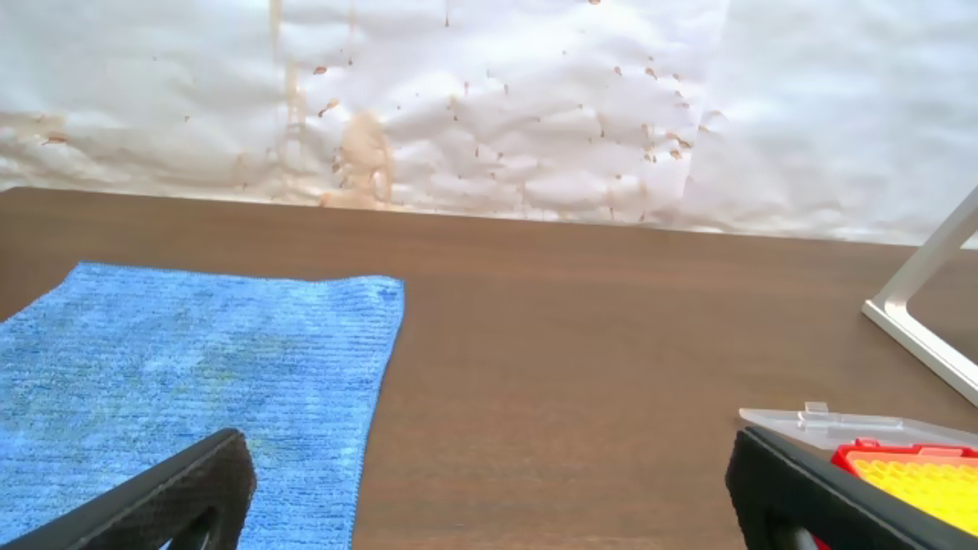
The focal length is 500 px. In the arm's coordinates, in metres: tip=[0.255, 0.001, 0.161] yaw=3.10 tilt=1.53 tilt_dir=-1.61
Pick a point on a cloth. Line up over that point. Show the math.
Cloth: pixel (168, 381)
Going straight down, the gripper lands: below the image
Error right in the image ≈ -0.211 m
Error up in the image ≈ 0.177 m
Image right, in the arm's axes = (cos(yaw), sin(yaw)) = (cos(3.10), sin(3.10)) = (-0.999, 0.042)
Image up, in the arm's axes = (-sin(yaw), cos(yaw)) = (-0.042, -0.999)
Move = error right × image right + error up × image up = -0.211 × (-0.999, 0.042) + 0.177 × (-0.042, -0.999) = (0.203, -0.186) m
Goal = tip + move = (0.255, 0.001) + (0.203, -0.186) = (0.458, -0.185) m
Distance to move = √(0.203² + (-0.186)²) = 0.275 m
Lined up before moving (within 0.02 m)? 0.275 ≥ 0.02, so no
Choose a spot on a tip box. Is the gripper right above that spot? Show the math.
Tip box: pixel (902, 468)
Going straight down, the gripper lands: below the image
Error right in the image ≈ 0.216 m
Error up in the image ≈ 0.117 m
Image right, in the arm's axes = (cos(yaw), sin(yaw)) = (cos(3.10), sin(3.10)) = (-0.999, 0.042)
Image up, in the arm's axes = (-sin(yaw), cos(yaw)) = (-0.042, -0.999)
Move = error right × image right + error up × image up = 0.216 × (-0.999, 0.042) + 0.117 × (-0.042, -0.999) = (-0.221, -0.108) m
Goal = tip + move = (0.255, 0.001) + (-0.221, -0.108) = (0.034, -0.107) m
Distance to move = √((-0.221)² + (-0.108)²) = 0.246 m
Lined up (within 0.02 m)? 0.246 ≥ 0.02, so no
